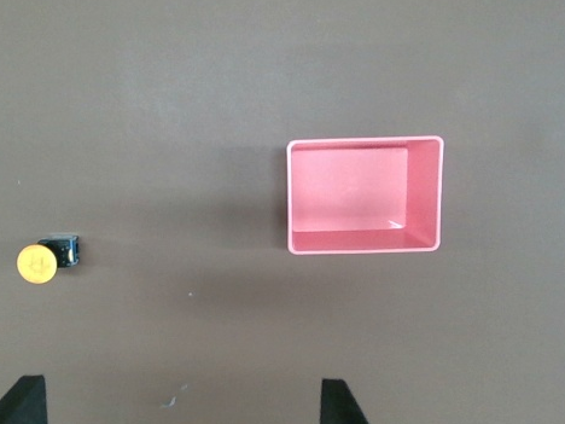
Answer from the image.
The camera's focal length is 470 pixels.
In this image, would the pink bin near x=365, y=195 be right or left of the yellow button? right
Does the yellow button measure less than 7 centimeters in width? yes
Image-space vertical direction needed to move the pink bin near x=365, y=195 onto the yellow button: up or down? down
